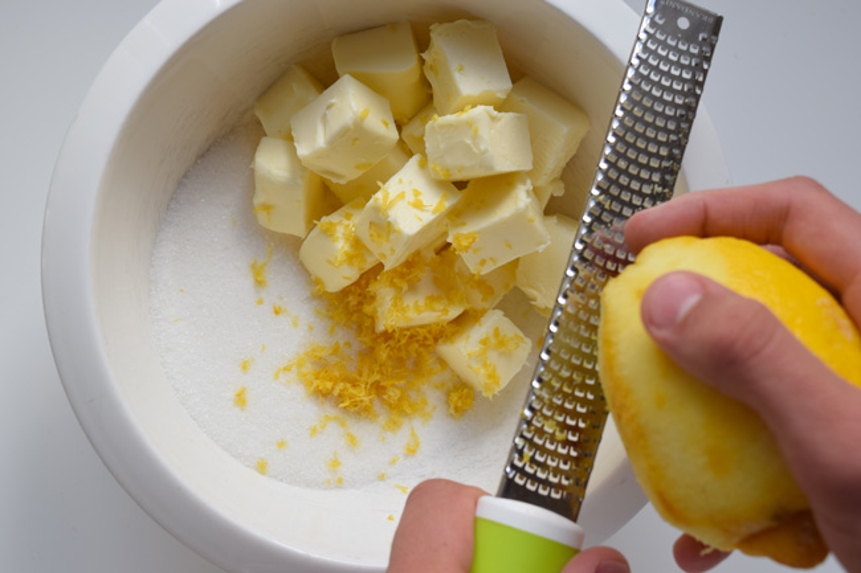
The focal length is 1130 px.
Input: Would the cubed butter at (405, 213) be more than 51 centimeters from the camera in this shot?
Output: No.
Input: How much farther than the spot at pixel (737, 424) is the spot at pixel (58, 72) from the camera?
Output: 13.6 centimeters more distance.
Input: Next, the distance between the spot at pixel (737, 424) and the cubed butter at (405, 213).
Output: Estimated: 11.8 centimeters.
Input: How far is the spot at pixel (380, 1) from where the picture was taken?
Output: The camera is 29.4 centimeters from the spot at pixel (380, 1).
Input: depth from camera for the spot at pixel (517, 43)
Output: Estimated at 30.2 centimeters.
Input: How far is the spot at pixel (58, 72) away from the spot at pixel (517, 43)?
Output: About 13.6 centimeters, straight-line.
